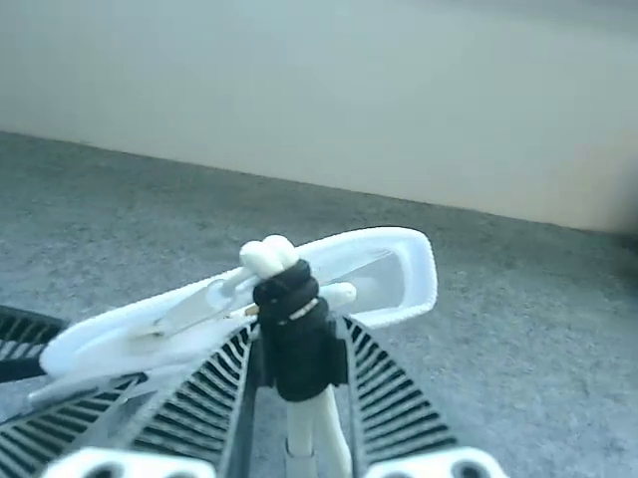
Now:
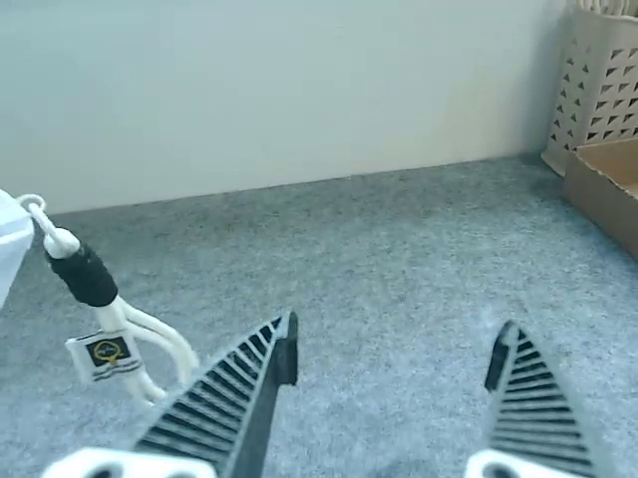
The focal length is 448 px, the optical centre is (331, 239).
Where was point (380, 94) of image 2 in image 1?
[497, 137]
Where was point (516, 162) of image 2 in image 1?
[611, 242]
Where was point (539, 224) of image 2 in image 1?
[621, 311]
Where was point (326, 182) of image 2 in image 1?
[416, 205]
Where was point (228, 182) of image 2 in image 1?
[326, 178]
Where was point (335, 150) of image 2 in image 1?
[435, 178]
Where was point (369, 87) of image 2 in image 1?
[489, 128]
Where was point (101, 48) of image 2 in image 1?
[257, 27]
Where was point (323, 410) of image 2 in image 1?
hidden
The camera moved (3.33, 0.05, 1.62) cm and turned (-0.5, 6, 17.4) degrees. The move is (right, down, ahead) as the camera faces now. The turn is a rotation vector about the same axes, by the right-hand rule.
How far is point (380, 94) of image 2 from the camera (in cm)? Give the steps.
Match in image 1: (497, 137)
Lens distortion: small
With the camera's turn undone = (497, 137) rotated by (0.5, -6, -17.4) degrees = (409, 99)
Shift in x = 409 - 380 = 29 px
Pixels from centre = 409 - 331 = 78 px
Depth = (focal length * move right - pixels from centre * move ahead) / shift = (448 * 3.33 - 78 * 1.62) / 29 = (1491.84 - 126.36) / 29 = 1365.48 / 29 = 47.1 cm
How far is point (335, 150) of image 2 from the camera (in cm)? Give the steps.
Match in image 1: (435, 178)
Lens distortion: small
With the camera's turn undone = (435, 178) rotated by (0.5, -6, -17.4) degrees = (364, 154)
Shift in x = 364 - 335 = 29 px
Pixels from centre = 364 - 331 = 33 px
Depth = (focal length * move right - pixels from centre * move ahead) / shift = (448 * 3.33 - 33 * 1.62) / 29 = (1491.84 - 53.46) / 29 = 1438.38 / 29 = 49.6 cm
